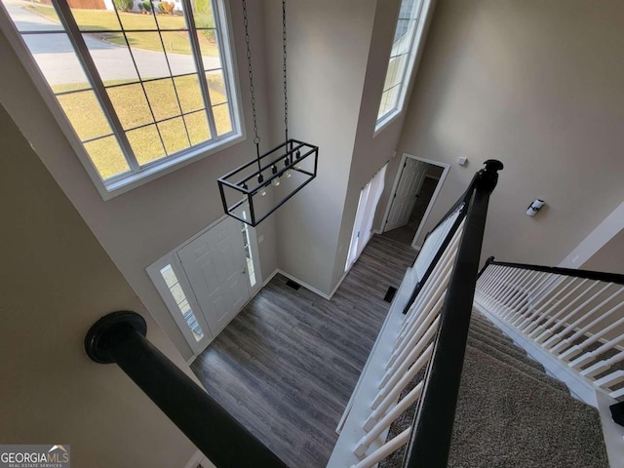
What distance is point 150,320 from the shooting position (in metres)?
0.84

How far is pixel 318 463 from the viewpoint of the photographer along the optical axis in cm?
291

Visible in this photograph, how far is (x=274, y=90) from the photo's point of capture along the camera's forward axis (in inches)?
123

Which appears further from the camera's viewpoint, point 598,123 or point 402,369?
point 598,123

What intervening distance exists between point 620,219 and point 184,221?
553cm

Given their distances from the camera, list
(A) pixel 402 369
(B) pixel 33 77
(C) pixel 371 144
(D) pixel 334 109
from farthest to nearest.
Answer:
(C) pixel 371 144, (D) pixel 334 109, (B) pixel 33 77, (A) pixel 402 369

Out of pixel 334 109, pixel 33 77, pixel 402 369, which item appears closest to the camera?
pixel 402 369

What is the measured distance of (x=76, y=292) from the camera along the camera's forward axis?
0.62 metres

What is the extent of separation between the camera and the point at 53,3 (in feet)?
4.99

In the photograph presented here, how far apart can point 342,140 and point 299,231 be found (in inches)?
65.9

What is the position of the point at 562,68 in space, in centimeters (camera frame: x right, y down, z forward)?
(326, -215, 332)

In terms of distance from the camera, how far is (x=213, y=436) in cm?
36

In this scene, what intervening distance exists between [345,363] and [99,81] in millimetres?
4108

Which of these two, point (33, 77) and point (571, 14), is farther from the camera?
point (571, 14)

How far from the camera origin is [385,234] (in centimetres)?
623

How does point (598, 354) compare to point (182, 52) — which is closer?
point (598, 354)

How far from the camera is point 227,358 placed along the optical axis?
3.75 m

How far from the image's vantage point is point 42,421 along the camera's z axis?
0.63 m

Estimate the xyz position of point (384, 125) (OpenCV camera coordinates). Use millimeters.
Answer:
(1094, -1637, 3844)

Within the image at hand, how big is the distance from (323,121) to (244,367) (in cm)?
349

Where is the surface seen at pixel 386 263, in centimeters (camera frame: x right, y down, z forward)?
(161, 64, 550)

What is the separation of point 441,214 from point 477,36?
2.95m

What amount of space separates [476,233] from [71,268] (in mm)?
1338
